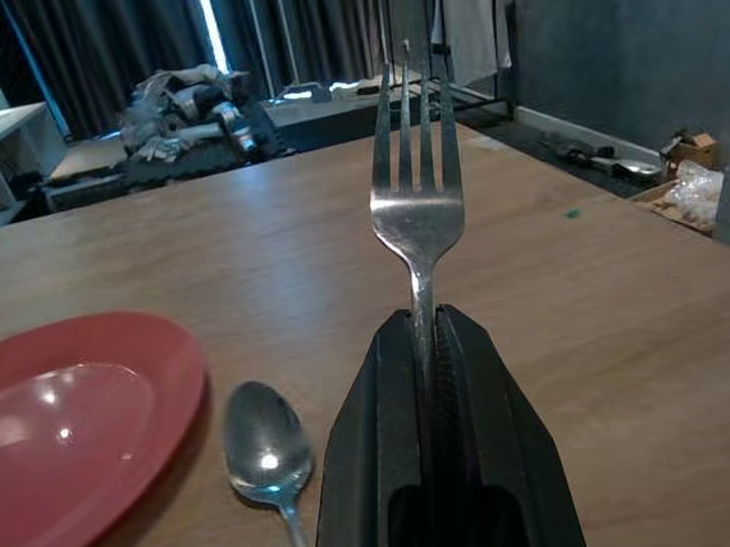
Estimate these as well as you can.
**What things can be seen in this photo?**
A metal fork in a black gripper, a spoon, a red plate, a wooden table, dark curtains, a pile of assorted items and a cardboard box are in view.

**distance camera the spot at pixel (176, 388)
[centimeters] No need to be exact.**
29

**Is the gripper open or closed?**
The gripper is closed on the handle of a utensil.

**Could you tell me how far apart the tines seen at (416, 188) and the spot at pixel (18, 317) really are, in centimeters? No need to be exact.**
40

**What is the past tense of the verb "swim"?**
Swam

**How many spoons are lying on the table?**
There is one spoon on the table.

